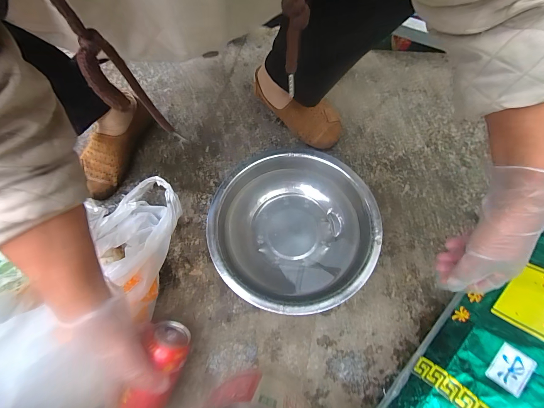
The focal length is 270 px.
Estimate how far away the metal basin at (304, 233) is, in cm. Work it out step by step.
Endpoints: (206, 232), (383, 232)
Physical size ≈ 30.8 cm
Apparent size = 383 - 206 = 177 px
Depth = focal length × physical size / apparent size = 270 × 30.8 / 177 = 47.0 cm
